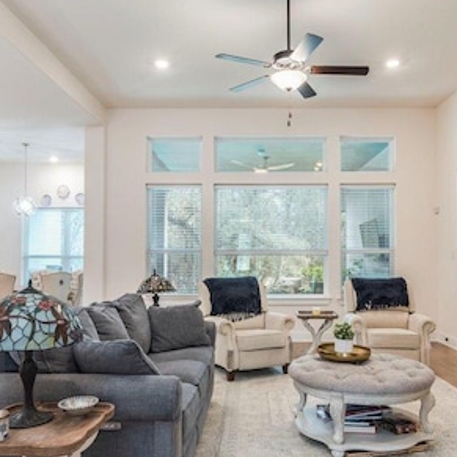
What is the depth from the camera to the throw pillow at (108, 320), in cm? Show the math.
Edge pixels: (87, 306), (129, 338)
Real size parallel to the image plane ≈ 33.2 cm
Apparent size = √((129 − 87)² + (338 − 306)²) = 53 px
Focal length ≈ 450 px
Distance from the camera = focal length × real size ÷ apparent size = 450 × 33.2 ÷ 53 = 281.9 cm
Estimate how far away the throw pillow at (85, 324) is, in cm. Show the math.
Edge pixels: (81, 307), (93, 341)
Real size parallel to the image plane ≈ 21.5 cm
Apparent size = √((93 − 81)² + (341 − 307)²) = 36 px
Distance from the camera = focal length × real size ÷ apparent size = 450 × 21.5 ÷ 36 = 268.8 cm
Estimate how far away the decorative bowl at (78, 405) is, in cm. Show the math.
Edge pixels: (57, 403), (97, 403)
Real size parallel to the image plane ≈ 16.8 cm
Apparent size = 97 − 57 = 40 px
Distance from the camera = focal length × real size ÷ apparent size = 450 × 16.8 ÷ 40 = 189.0 cm
